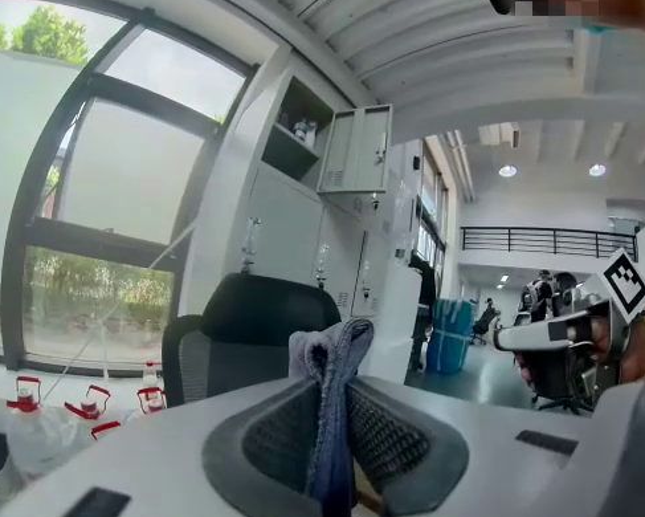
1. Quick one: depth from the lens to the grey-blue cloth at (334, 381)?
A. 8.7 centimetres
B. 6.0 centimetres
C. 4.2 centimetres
A
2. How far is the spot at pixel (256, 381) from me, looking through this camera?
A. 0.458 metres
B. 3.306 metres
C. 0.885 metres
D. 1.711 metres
A
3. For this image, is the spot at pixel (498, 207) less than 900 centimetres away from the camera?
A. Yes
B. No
A
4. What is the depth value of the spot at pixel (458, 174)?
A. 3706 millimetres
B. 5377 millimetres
B
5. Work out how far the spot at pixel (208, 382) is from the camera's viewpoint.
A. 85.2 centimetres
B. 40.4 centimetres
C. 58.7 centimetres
B
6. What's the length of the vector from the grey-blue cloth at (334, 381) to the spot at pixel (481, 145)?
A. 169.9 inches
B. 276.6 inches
B
